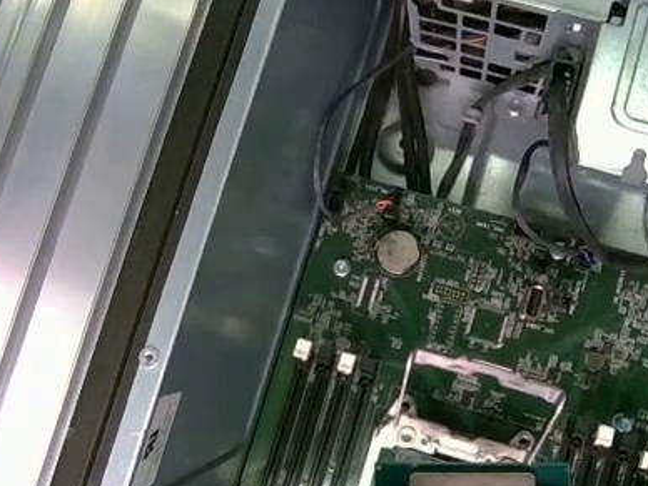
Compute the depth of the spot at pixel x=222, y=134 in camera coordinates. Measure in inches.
6.7 in.

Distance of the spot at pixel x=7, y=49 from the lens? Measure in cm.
Depth: 37.9 cm.

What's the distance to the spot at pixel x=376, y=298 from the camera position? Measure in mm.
I'd say 306 mm.

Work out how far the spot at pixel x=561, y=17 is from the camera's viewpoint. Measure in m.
I'd say 0.233 m.

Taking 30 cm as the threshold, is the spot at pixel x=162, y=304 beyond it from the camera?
No

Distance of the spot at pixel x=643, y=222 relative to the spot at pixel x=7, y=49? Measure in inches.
Approximately 13.6 in.

